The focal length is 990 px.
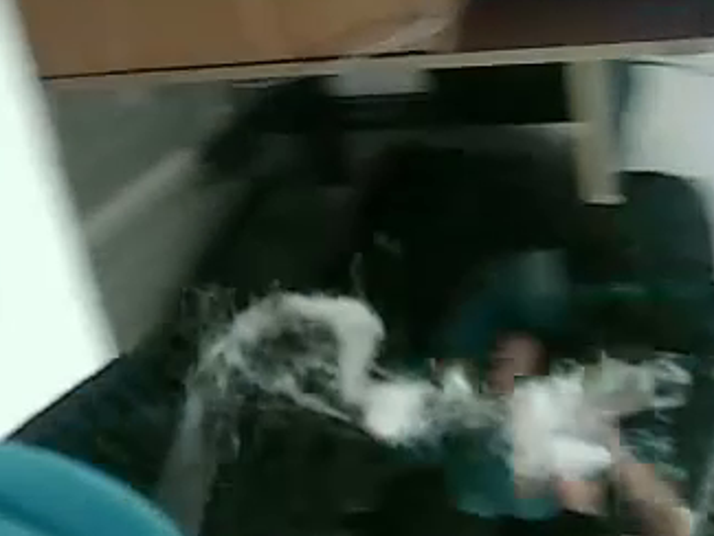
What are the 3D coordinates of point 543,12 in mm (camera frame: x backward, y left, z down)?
(-1047, -200, -274)

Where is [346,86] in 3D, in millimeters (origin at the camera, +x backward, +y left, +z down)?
(-1851, 20, -343)

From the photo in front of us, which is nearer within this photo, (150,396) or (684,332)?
(150,396)

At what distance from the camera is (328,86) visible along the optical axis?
1857 millimetres

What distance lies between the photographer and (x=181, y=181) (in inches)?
62.30

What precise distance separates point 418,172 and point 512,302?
1.062 feet

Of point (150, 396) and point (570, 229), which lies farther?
point (570, 229)

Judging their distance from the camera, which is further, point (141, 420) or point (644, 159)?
point (644, 159)

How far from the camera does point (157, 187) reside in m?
1.522

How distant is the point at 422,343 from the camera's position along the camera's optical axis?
162.4 cm

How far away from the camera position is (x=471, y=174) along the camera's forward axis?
1.746m

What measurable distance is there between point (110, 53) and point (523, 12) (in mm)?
476

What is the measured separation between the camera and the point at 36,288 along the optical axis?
0.299 metres

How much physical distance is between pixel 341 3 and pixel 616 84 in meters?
0.551

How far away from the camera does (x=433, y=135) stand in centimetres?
175.6

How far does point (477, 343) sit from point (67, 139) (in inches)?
27.42

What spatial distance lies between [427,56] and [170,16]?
0.294 meters

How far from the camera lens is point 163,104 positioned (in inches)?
60.42

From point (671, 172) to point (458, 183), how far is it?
1.179 feet

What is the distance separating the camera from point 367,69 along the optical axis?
1045 millimetres

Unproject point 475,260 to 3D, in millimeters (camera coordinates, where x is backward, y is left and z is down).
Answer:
(-1681, -200, -14)
